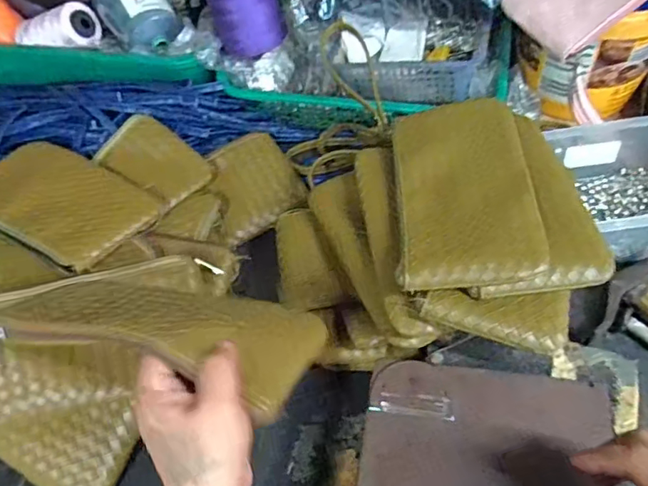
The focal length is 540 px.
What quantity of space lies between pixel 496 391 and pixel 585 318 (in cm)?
13.5

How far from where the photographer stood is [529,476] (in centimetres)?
35.9

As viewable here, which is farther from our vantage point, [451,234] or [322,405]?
[322,405]

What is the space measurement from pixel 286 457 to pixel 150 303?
7.43 inches

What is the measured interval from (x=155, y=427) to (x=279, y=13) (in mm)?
532

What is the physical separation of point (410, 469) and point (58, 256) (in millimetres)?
361

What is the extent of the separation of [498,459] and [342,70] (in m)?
0.437

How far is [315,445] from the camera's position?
0.468 m

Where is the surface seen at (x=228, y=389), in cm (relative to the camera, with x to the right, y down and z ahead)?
(-5.4, 8.4, 30.4)

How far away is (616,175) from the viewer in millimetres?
588

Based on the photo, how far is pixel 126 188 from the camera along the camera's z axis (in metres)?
0.563

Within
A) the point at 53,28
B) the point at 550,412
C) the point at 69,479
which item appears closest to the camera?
the point at 550,412

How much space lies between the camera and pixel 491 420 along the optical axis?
1.272 feet

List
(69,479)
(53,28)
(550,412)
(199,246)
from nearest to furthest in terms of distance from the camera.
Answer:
(550,412), (69,479), (199,246), (53,28)

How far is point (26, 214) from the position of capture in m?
0.549

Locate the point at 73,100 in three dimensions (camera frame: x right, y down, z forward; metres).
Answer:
(-0.288, -0.162, 0.641)

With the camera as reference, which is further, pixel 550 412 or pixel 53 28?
pixel 53 28

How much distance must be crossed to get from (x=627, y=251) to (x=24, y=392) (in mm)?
566

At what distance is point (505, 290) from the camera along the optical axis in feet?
1.281

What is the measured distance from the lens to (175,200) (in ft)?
1.892

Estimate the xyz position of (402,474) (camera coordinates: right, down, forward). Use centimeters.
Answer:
(5.6, 16.6, 37.3)

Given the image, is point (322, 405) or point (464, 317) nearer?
point (464, 317)

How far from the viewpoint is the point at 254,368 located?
333 millimetres
